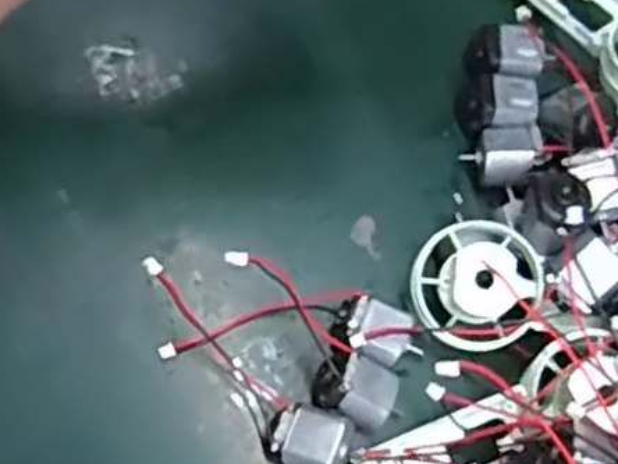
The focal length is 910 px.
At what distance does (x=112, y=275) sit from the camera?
29.4 cm

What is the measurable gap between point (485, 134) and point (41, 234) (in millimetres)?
151

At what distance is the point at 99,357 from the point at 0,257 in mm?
45

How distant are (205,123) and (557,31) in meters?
0.127

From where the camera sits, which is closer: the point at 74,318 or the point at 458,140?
the point at 74,318

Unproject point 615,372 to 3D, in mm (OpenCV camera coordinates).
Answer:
(86, 39, 253)

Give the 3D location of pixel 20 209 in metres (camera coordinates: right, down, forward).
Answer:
(-0.093, -0.007, 0.293)

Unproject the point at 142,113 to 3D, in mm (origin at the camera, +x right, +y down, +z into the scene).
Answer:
(-56, -40, 307)

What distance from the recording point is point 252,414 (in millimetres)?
284

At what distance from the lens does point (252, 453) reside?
27.9 centimetres

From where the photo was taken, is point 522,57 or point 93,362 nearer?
point 93,362

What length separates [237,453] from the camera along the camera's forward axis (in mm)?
278

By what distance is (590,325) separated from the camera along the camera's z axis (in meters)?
0.270

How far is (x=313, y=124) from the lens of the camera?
0.317 metres

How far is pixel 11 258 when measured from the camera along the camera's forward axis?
0.290m

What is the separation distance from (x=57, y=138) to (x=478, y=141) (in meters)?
0.140

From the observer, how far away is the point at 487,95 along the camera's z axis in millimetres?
307

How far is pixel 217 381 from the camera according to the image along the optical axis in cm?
28.5

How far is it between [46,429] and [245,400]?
0.062 m

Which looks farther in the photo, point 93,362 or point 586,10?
point 586,10

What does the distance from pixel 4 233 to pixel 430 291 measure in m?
0.138
